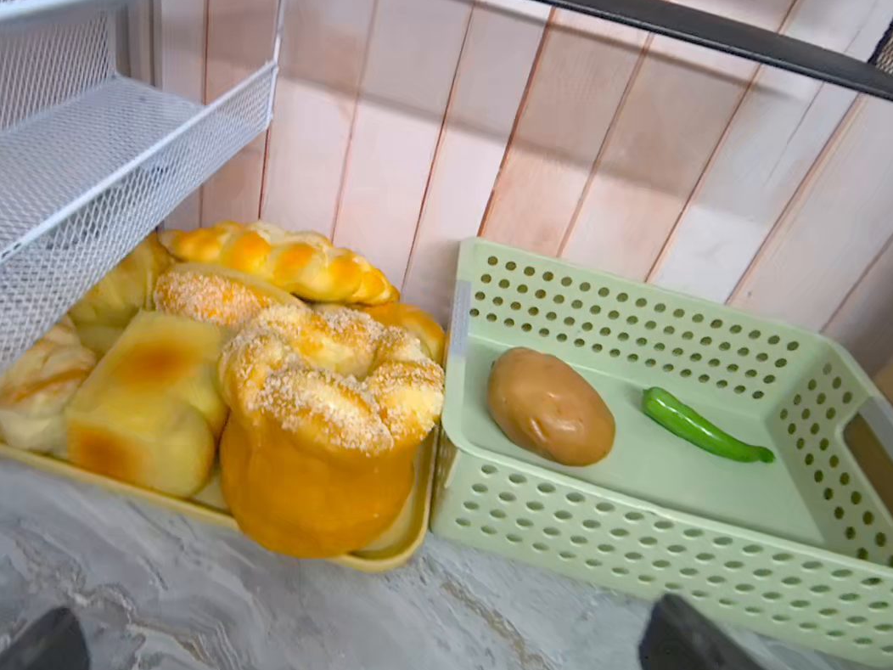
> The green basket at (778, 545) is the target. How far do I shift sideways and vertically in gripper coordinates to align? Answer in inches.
8.0 right; 5.2 down
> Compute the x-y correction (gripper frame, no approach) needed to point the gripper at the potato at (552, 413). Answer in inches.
5.0 right; 5.3 down
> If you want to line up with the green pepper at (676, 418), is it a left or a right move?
right
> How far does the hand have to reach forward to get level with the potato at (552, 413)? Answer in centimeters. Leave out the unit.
23.6
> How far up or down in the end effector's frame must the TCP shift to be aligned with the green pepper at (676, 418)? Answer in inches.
6.8 down
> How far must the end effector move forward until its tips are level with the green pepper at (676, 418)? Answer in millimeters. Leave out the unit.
280
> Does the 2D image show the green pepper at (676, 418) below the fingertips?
no
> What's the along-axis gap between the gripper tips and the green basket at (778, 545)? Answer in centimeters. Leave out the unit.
13.2
